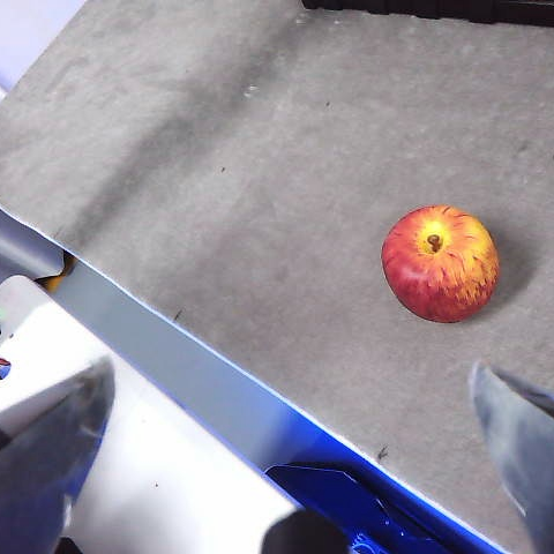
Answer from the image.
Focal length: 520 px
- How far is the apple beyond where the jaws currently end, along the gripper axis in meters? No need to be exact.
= 0.18
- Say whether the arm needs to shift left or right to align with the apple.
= right
